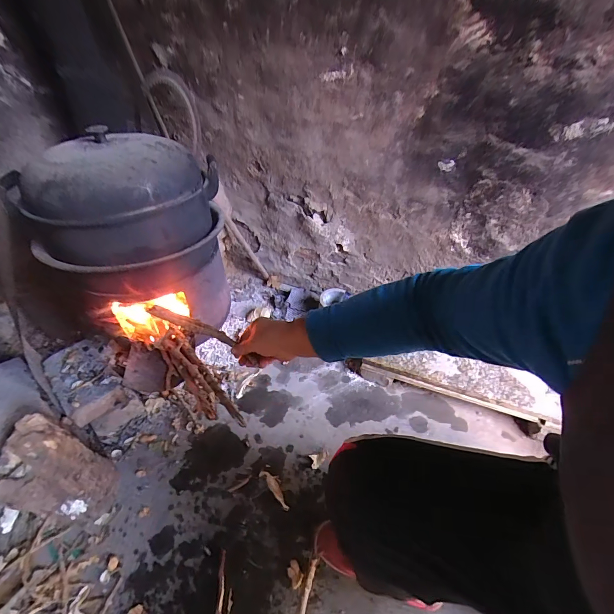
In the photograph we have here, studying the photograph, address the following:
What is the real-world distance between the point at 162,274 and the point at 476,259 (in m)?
0.76

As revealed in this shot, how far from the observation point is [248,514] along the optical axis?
26.78 inches

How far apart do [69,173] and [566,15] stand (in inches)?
32.91

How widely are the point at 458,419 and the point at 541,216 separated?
1.730 ft

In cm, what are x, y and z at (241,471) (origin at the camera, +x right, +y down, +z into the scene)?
(-14.9, 38.2, 74.9)

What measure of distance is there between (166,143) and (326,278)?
0.62 m

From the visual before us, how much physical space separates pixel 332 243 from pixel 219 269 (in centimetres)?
35.9

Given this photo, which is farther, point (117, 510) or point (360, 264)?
point (360, 264)

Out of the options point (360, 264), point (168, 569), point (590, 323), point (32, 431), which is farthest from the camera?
point (360, 264)

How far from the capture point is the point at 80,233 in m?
0.57

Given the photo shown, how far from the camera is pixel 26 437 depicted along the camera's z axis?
556mm

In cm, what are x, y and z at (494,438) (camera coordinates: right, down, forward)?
(47.8, 33.3, 79.0)

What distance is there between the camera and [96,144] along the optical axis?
62.3 centimetres

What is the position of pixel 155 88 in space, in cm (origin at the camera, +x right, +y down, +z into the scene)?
(-40.6, -59.0, 92.5)

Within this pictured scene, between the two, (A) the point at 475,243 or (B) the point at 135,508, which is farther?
(A) the point at 475,243

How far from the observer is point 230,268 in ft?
4.24

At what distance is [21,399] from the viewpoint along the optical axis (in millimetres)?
684

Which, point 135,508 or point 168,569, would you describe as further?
point 135,508

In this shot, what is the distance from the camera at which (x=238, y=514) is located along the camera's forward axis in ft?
2.24

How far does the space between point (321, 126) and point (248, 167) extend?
277 mm

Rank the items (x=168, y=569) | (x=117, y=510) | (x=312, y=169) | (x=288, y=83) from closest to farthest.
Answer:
1. (x=168, y=569)
2. (x=117, y=510)
3. (x=288, y=83)
4. (x=312, y=169)

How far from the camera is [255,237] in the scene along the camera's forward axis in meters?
1.14

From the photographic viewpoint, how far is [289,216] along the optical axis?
1015mm
